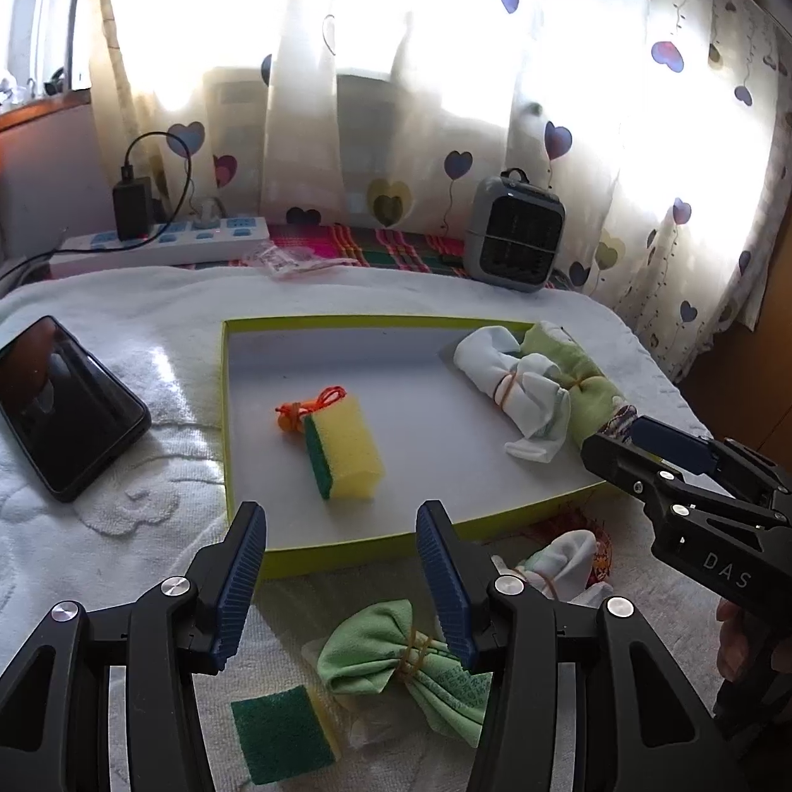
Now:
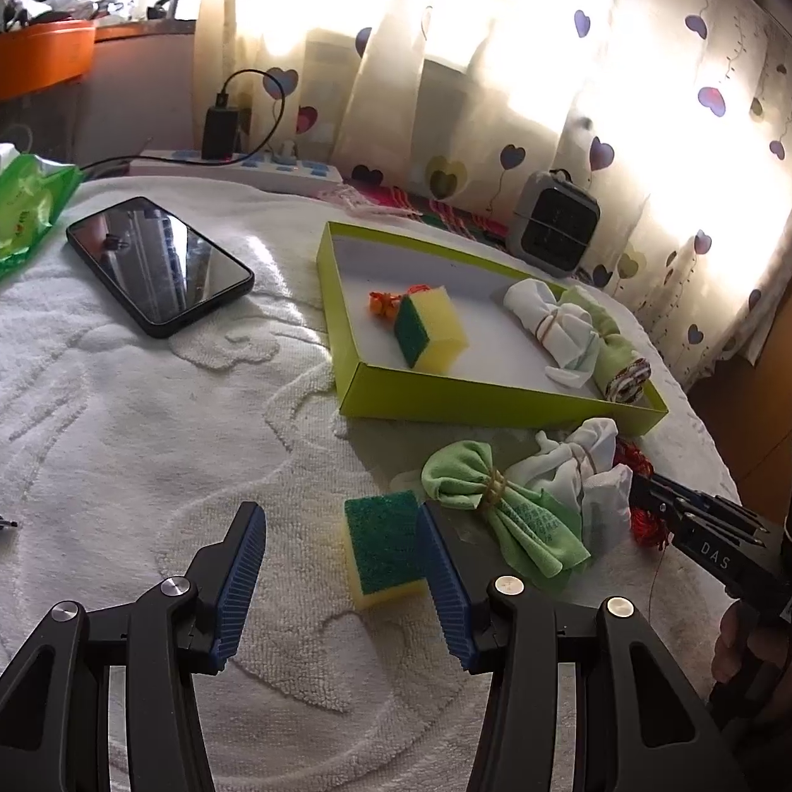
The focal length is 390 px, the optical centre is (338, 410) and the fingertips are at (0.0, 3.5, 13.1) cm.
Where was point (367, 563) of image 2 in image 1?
[254, 761]
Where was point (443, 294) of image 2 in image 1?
[354, 405]
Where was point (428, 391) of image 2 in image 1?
[326, 555]
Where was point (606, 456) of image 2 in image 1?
[575, 585]
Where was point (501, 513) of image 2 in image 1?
[420, 685]
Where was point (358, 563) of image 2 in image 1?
[247, 760]
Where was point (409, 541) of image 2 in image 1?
[296, 740]
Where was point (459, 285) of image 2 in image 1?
[396, 354]
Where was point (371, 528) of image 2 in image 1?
[256, 729]
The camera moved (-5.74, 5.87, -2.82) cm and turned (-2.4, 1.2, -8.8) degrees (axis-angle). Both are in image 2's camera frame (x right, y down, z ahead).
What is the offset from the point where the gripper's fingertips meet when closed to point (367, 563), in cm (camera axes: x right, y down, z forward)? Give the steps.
In image 1: (254, 761)
Lens distortion: too large to triangulate
Depth by eye ≈ 12.1 cm
Right of the camera ≈ 0.9 cm
Down from the camera ≈ 5.0 cm
From the fingertips = (right, down, depth) - fingertips = (0.9, 5.0, 12.1) - (0.0, 3.5, 13.1) = (0.9, 1.5, -1.0) cm
Between the fingers? maybe
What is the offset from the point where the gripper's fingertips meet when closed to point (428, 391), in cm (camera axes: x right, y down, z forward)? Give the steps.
In image 1: (326, 555)
Lens distortion: small
Without the rotation = (326, 555) rotated by (2.4, -1.2, 8.8) degrees = (298, 533)
Parallax in y = 533 - 391 = 142 px
Pixels from centre = 533 - 410 = 123 px
Depth = (focal length · move down - pixels from centre · move ahead) / parallax = (390 · 5.87 - 123 · (-2.82)) / 142 = (2289.3 - (-346.86)) / 142 = 2636.16 / 142 = 18.6 cm
Right of the camera = (x - centre x) · depth / focal length = (428 - 338) · 18.6 / 390 = 4.3 cm
Down from the camera = (y - centre y) · depth / focal length = (391 - 410) · 18.6 / 390 = -0.9 cm
From the fingertips = (right, down, depth) - fingertips = (4.3, -0.9, 18.6) - (0.0, 3.5, 13.1) = (4.3, -4.4, 5.5) cm
Between the fingers? no
